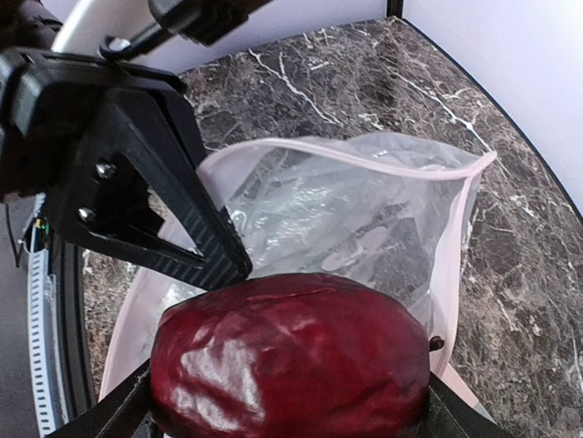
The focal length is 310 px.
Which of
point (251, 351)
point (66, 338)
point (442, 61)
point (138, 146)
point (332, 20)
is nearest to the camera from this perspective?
point (251, 351)

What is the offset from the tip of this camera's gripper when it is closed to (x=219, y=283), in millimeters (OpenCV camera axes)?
(-23, -29, 14)

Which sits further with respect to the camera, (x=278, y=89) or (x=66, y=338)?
(x=278, y=89)

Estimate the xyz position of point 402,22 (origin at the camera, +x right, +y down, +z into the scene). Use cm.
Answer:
(26.5, -43.8, 56.5)

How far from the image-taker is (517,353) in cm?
26.0

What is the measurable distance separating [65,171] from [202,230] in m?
0.057

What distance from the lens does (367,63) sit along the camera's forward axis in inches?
19.68

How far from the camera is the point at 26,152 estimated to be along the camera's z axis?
0.076 m

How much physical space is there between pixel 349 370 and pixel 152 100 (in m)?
0.101

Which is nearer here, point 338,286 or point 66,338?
point 338,286

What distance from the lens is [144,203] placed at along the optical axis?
0.131m

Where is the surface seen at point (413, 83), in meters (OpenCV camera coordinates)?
(0.220, -0.230, 0.463)

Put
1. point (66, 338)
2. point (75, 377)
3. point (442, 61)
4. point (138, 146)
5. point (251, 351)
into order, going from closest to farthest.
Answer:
point (251, 351)
point (138, 146)
point (75, 377)
point (66, 338)
point (442, 61)

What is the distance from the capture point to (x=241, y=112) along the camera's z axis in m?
0.478

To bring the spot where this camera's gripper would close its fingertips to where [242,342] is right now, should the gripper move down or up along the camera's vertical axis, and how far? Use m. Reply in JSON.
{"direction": "up", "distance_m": 0.026}

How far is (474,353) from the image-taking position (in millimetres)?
272

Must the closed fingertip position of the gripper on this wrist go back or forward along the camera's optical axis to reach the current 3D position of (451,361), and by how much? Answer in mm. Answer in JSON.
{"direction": "forward", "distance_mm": 179}

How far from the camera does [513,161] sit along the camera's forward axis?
0.370 metres

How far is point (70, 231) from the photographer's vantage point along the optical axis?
0.335 ft

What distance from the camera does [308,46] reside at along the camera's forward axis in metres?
0.546

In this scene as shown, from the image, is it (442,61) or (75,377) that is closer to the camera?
(75,377)

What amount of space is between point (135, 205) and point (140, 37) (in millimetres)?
69

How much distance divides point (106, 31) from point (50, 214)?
74 mm

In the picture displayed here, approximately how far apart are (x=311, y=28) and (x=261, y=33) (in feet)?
0.380

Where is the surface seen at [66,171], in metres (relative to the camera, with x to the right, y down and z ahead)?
(-0.078, -0.017, 0.093)

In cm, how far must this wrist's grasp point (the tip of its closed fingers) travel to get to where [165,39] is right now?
12.7

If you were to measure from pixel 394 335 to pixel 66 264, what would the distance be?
1.578 ft
